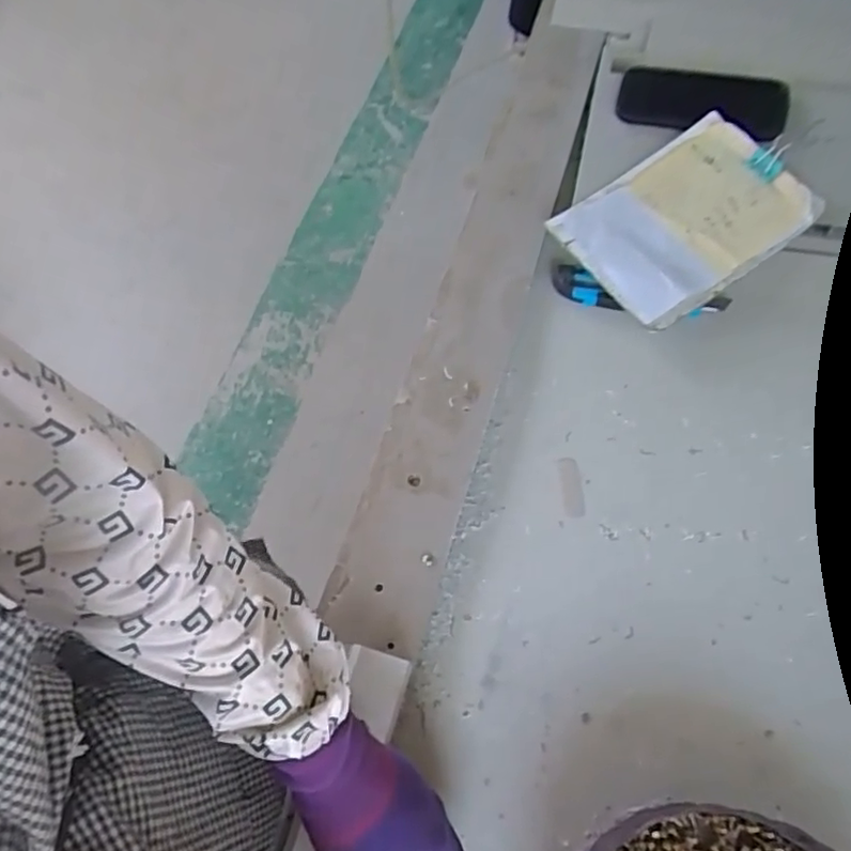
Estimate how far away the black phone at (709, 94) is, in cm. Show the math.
Edge pixels: (619, 90), (787, 115)
Physical size across the line of sight ≈ 17.3 cm
Size in pixels = sqrt((787 - 619)^2 + (115 - 90)^2) = 170 px
Focal length ≈ 650 px
Distance = focal length * physical size / size in pixels = 650 * 17.3 / 170 = 66.1 cm
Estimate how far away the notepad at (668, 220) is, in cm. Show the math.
Edge pixels: (600, 286), (776, 156)
Physical size across the line of sight ≈ 20.9 cm
Size in pixels = sqrt((776 - 600)^2 + (286 - 156)^2) = 219 px
Distance = focal length * physical size / size in pixels = 650 * 20.9 / 219 = 62.0 cm
